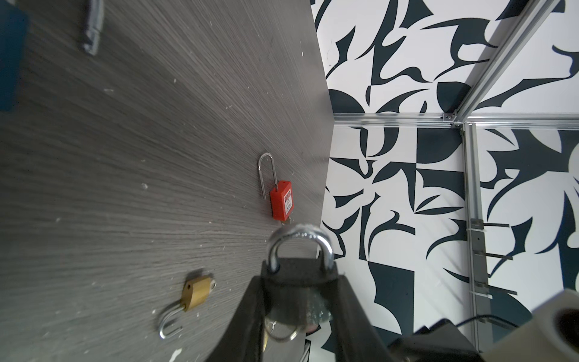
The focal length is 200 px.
Tell me the distance between point (x=396, y=297) and point (x=371, y=14). Give it in millimeters. No need to be exact. Leave out the unit. 707
Is there a dark padlock in view? Reply YES or NO. YES
How much farther from the camera is point (x=465, y=262) than point (x=236, y=281) (millimeters)? No need to be exact. Leave out the unit. 344
